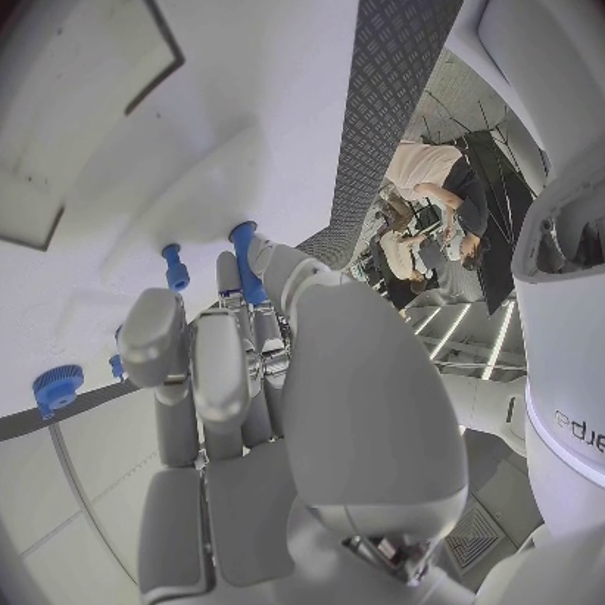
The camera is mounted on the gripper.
[request] What depth does the camera see pixel (x=165, y=228) at? Answer in a sentence.
[reply] I'd estimate 3.5 inches.
[request] Would you say pixel (x=167, y=186) or pixel (x=448, y=190) is farther from the camera? Answer in a sentence.
[reply] Pixel (x=448, y=190) is more distant.
[request] Between pixel (x=321, y=221) and pixel (x=393, y=133), which is further from where the shot was taken? Answer in a sentence.
[reply] Pixel (x=321, y=221) is the farther one.
